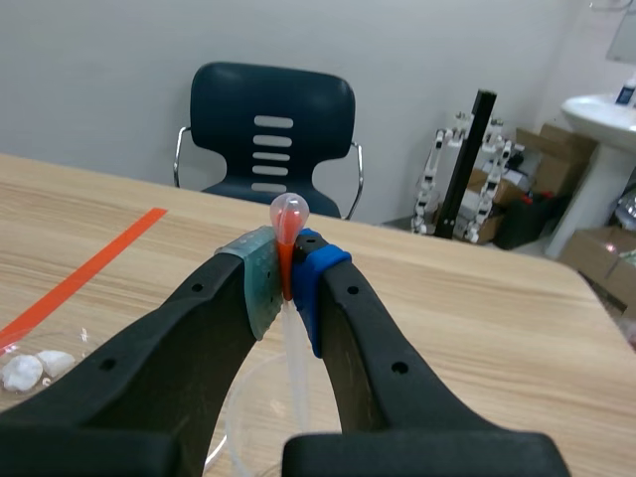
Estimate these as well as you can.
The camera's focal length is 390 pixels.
Q: does the surface at [7, 123] exceed 0.5 m in distance from the camera
A: Yep
Q: At what distance from the camera does the surface at [608, 76] appear (metres)? Roughly is fine. Leave out the unit.
A: 1.8
Q: Check if the surface at [386, 48] is closer to camera than the surface at [139, 194].
A: Nope
Q: Give me the range from the camera to the surface at [522, 44]. I need it in metres. Roughly is fine. Leave out the unit.
A: 1.6
Q: How much distance separates the camera from the surface at [343, 131] (metres)? Roughly is fine. Leave out the unit.
A: 1.1
Q: i need the depth for the surface at [423, 105]
I need it in metres. Roughly is fine. Leave out the unit.
A: 1.7
